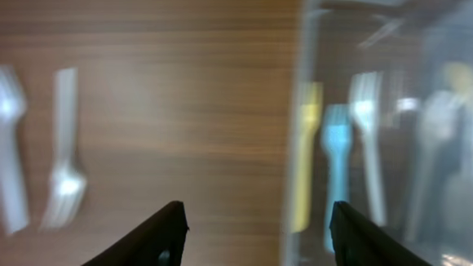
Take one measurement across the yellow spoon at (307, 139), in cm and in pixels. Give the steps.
Real size ≈ 16.6 cm
Endpoints: (298, 231), (313, 82)
Size in the image = √((313 − 298)² + (231 − 82)²) = 150 px
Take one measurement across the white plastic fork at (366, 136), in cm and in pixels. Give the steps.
Real size ≈ 15.4 cm
Endpoints: (365, 73), (369, 211)
Size in the image = √((369 − 365)² + (211 − 73)²) = 138 px
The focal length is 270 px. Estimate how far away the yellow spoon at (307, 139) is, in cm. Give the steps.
Depth = focal length × real size ÷ size in the image = 270 × 16.6 ÷ 150 = 29.9 cm
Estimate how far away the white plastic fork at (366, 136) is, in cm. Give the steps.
Depth = focal length × real size ÷ size in the image = 270 × 15.4 ÷ 138 = 30.1 cm
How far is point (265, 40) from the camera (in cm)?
29.6
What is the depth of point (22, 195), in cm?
28.9
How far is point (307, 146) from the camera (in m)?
0.29
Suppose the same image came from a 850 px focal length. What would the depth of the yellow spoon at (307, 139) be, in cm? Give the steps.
Depth = focal length × real size ÷ size in the image = 850 × 16.6 ÷ 150 = 94.1 cm
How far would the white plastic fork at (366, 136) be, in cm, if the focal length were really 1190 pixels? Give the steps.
Depth = focal length × real size ÷ size in the image = 1190 × 15.4 ÷ 138 = 132.8 cm
